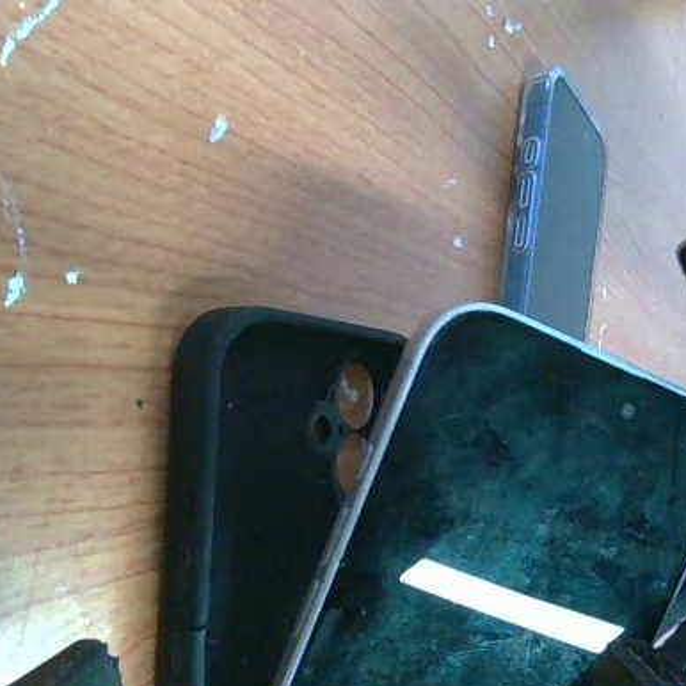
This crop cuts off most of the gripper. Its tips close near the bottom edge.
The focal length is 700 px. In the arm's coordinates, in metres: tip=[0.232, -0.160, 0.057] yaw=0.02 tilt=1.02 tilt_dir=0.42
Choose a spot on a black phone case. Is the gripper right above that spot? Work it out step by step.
Black phone case: pixel (251, 532)
Where the gripper would land: (121, 611)
Gap right in the image ≈ 0.031 m
Gap up in the image ≈ 0.009 m
Image right, in the arm's axes = (cos(yaw), sin(yaw)) = (cos(0.02), sin(0.02)) = (1.000, 0.020)
Image up, in the arm's axes = (-sin(yaw), cos(yaw)) = (-0.020, 1.000)
Move = gap right × image right + gap up × image up = 0.031 × (1.000, 0.020) + 0.009 × (-0.020, 1.000) = (0.031, 0.010) m
New position = tip + move = (0.232, -0.160) + (0.031, 0.010) = (0.263, -0.150) m
Length of the move = √(0.031² + 0.010²) = 0.033 m
Lined up (within 0.02 m)? 0.033 ≥ 0.02, so no
